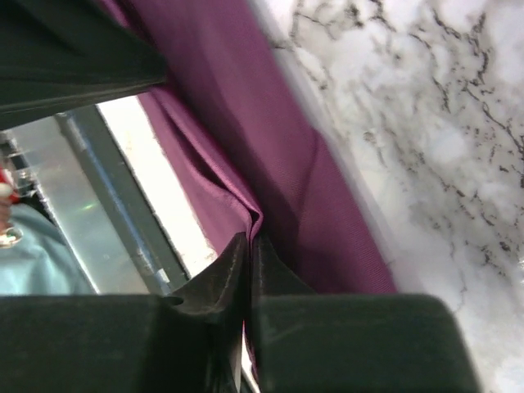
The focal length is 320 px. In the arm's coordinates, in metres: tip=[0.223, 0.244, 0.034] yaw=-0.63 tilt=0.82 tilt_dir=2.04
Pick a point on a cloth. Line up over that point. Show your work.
Cloth: pixel (250, 161)
Where the gripper would land: (280, 222)
Error right in the picture: about -0.008 m
Error up in the picture: about 0.035 m
Picture right, in the arm's axes = (cos(yaw), sin(yaw)) = (cos(-0.63), sin(-0.63)) = (0.808, -0.589)
Picture up, in the arm's axes = (-sin(yaw), cos(yaw)) = (0.589, 0.808)
Move = error right * picture right + error up * picture up = -0.008 * (0.808, -0.589) + 0.035 * (0.589, 0.808) = (0.014, 0.033) m
Goal = tip + move = (0.223, 0.244) + (0.014, 0.033) = (0.237, 0.277) m
Distance to move = sqrt(0.014^2 + 0.033^2) = 0.036 m
Lined up to begin with (within 0.02 m)? 0.036 >= 0.02, so no
